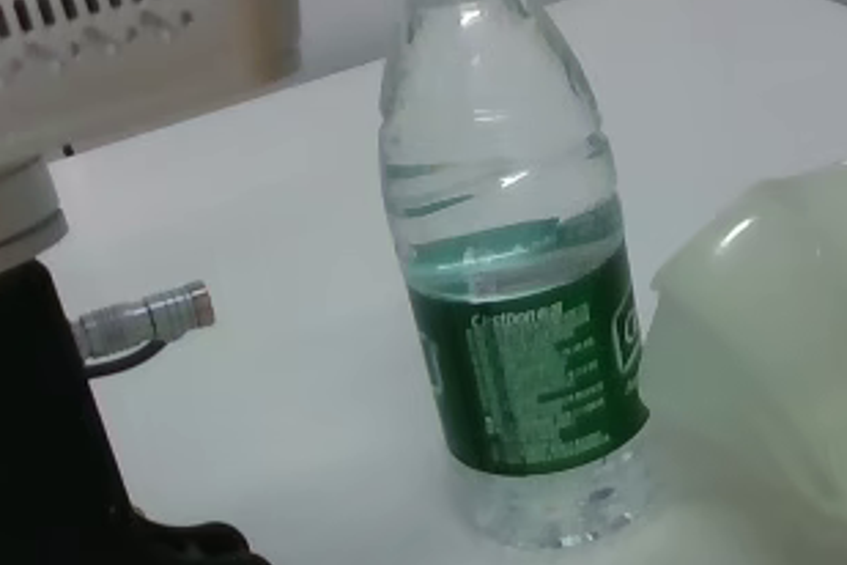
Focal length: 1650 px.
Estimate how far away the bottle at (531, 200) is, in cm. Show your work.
Actual size ~ 5.9 cm
Endpoints: (389, 229), (618, 183)
Size in the image = sqrt((618 - 389)**2 + (229 - 183)**2) = 234 px
Depth = focal length * actual size / size in the image = 1650 * 5.9 / 234 = 41.6 cm
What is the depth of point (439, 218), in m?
0.408
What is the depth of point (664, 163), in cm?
67.0
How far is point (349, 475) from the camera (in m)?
0.514
